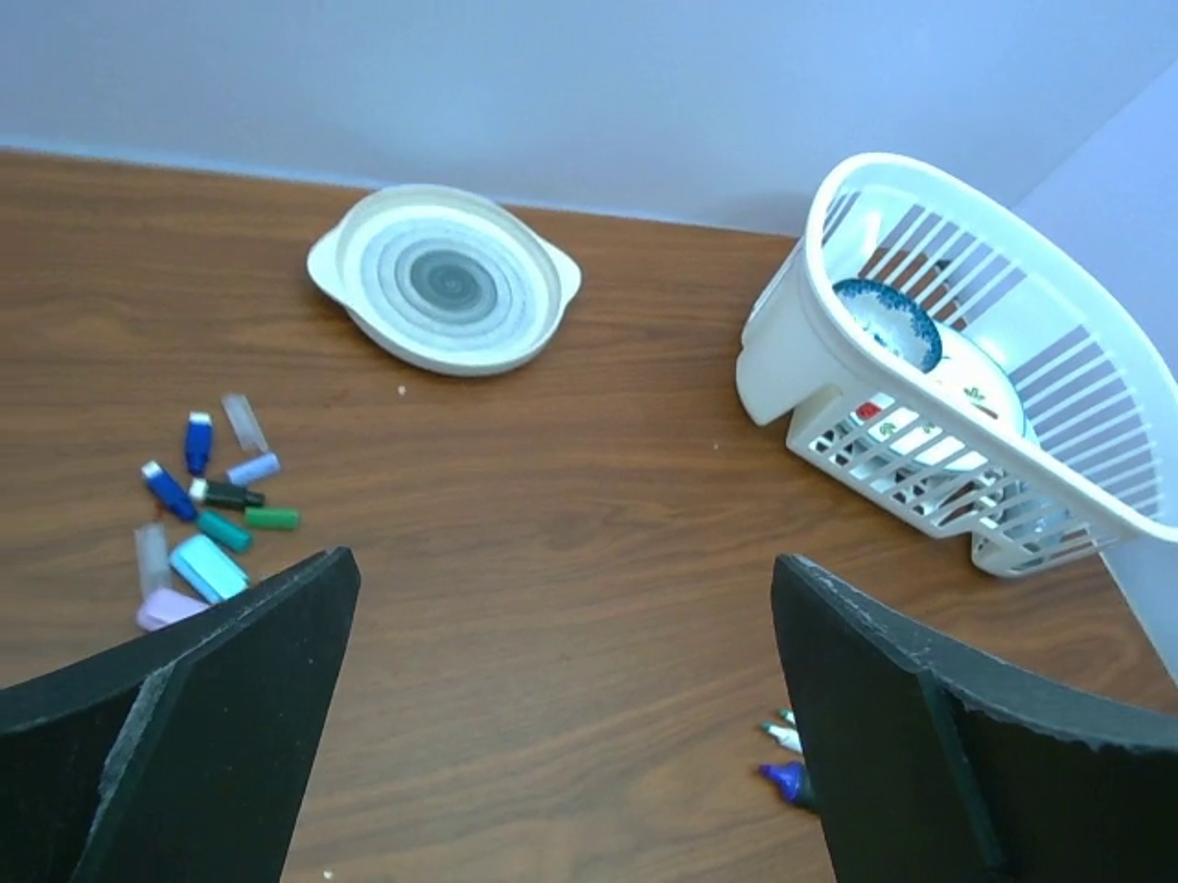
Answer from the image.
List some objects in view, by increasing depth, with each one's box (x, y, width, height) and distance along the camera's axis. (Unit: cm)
- light blue eraser: [169, 535, 79, 68]; 40.1 cm
- clear plastic tube: [134, 522, 39, 78]; 40.4 cm
- blue marker: [142, 462, 55, 60]; 41.8 cm
- teal marker cap: [195, 510, 57, 42]; 42.2 cm
- green marker cap: [245, 508, 55, 22]; 43.5 cm
- blue marker: [184, 412, 30, 64]; 44.2 cm
- light blue eraser: [226, 451, 54, 35]; 44.4 cm
- clear plastic tube: [223, 394, 46, 59]; 46.7 cm
- white plastic lid: [307, 186, 273, 189]; 58.3 cm
- blue patterned bowl: [834, 278, 108, 95]; 70.1 cm
- white plastic basket: [736, 155, 442, 421]; 70.2 cm
- white plate: [850, 324, 177, 149]; 73.4 cm

